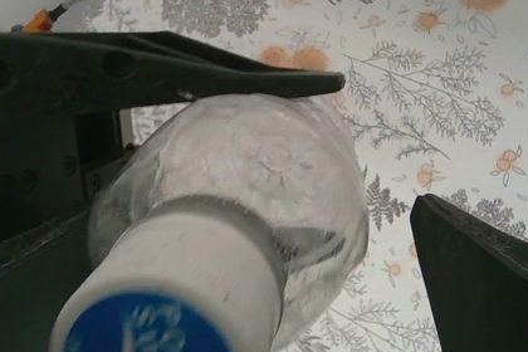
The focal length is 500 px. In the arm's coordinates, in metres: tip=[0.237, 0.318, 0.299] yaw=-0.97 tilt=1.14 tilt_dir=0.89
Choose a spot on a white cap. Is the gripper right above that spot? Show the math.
White cap: at (165, 340)
Where the gripper would land: (268, 199)
Offset right in the picture ≈ 0.035 m, after correcting for the viewing angle (in raw pixels, the point is left of the landing spot)
Offset up in the picture ≈ -0.024 m
Picture right, in the arm's axes = (cos(yaw), sin(yaw)) = (cos(-0.97), sin(-0.97)) = (0.565, -0.825)
Picture up, in the arm's axes = (-sin(yaw), cos(yaw)) = (0.825, 0.565)
Move = offset right · picture right + offset up · picture up = 0.035 · (0.565, -0.825) + (-0.024) · (0.825, 0.565) = (0.000, -0.042) m
Target = tip + move = (0.237, 0.318) + (0.000, -0.042) = (0.237, 0.276) m
Length of the move = √(0.000² + (-0.042)²) = 0.042 m
Lined up (within 0.02 m)? 0.042 ≥ 0.02, so no
